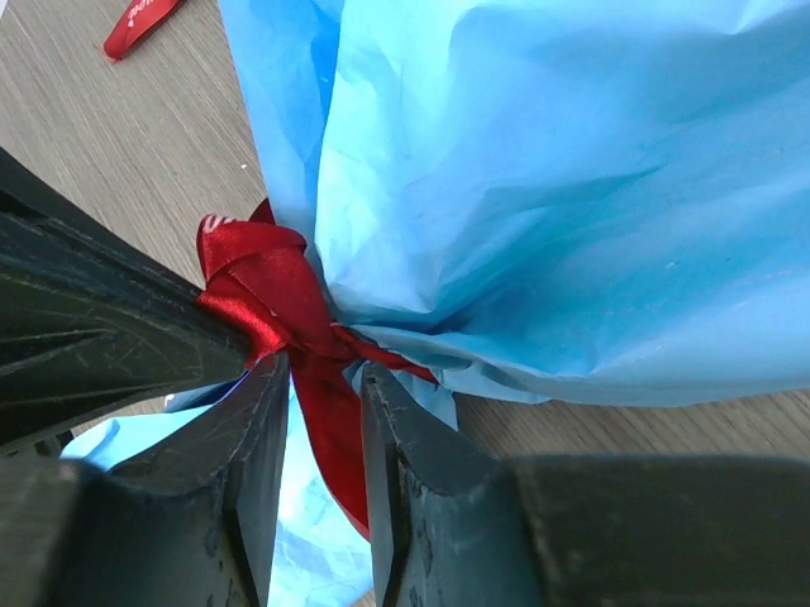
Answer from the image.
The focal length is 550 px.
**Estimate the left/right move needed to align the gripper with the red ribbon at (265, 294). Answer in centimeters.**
Left 1.4 centimeters

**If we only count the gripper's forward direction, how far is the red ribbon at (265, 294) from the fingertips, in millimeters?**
8 millimeters

